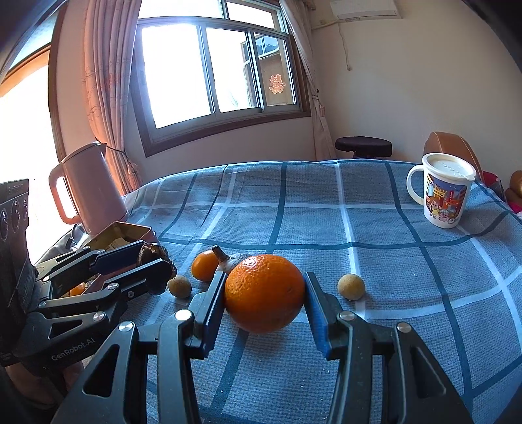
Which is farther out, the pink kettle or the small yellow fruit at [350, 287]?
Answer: The pink kettle.
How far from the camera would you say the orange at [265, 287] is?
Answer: 9.3 centimetres.
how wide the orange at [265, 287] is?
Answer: 4.2 centimetres.
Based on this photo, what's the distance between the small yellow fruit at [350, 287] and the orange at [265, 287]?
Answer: 10.9 centimetres.
